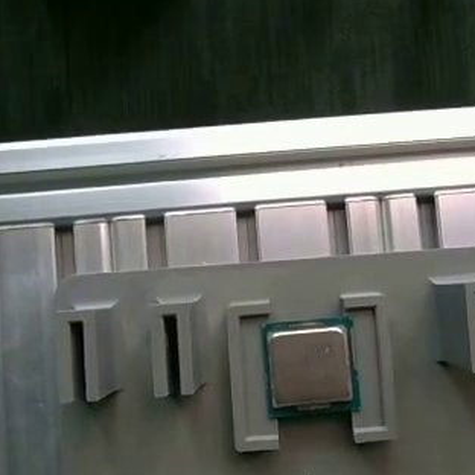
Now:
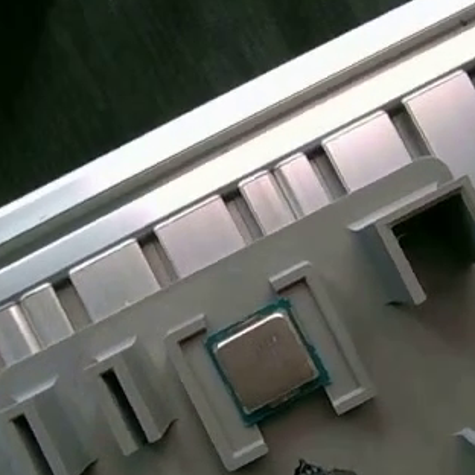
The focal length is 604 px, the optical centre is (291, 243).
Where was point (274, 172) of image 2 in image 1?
[382, 202]
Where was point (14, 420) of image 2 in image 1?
[71, 324]
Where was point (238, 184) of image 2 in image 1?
[345, 199]
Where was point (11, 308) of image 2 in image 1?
[101, 224]
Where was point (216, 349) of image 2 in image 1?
[271, 337]
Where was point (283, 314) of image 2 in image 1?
[343, 331]
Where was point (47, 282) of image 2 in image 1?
[143, 214]
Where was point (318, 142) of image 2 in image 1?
[432, 191]
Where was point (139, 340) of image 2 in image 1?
[203, 299]
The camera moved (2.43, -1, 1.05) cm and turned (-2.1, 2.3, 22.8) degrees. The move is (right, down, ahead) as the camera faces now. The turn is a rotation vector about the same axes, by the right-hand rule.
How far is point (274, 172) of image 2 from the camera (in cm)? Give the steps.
Same point in image 1: (382, 202)
Lens distortion: small
Without the rotation = (382, 202) rotated by (2.1, -2.3, -22.8) degrees = (331, 153)
Shift in x = 331 - 274 = 57 px
Pixels from centre = 331 - 291 = 40 px
Depth = (focal length * move right - pixels from centre * move ahead) / shift = (604 * 2.43 - 40 * 1.05) / 57 = (1467.72 - 42) / 57 = 1425.72 / 57 = 25.0 cm
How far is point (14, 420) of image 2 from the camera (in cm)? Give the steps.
Same point in image 1: (71, 324)
Lens distortion: small
Without the rotation = (71, 324) rotated by (2.1, -2.3, -22.8) degrees = (90, 387)
Shift in x = 90 - 14 = 76 px
Pixels from centre = 90 - 291 = -201 px
Depth = (focal length * move right - pixels from centre * move ahead) / shift = (604 * 2.43 - (-201) * 1.05) / 76 = (1467.72 - (-211.05)) / 76 = 1678.77 / 76 = 22.1 cm
